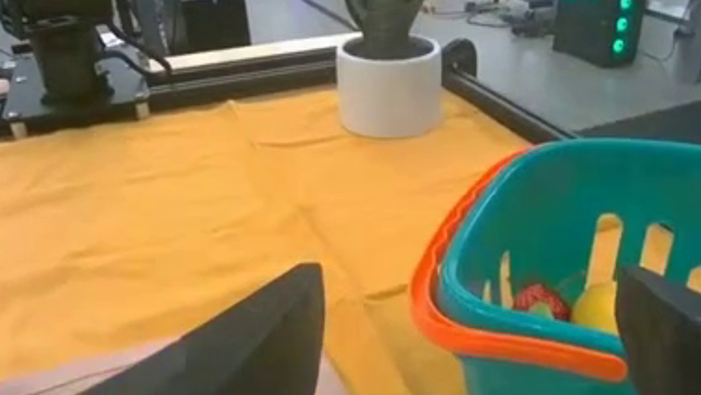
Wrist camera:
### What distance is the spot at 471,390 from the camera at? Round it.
25 centimeters

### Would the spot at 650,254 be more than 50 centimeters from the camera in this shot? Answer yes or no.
No

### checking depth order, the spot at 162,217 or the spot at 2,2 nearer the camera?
The spot at 162,217

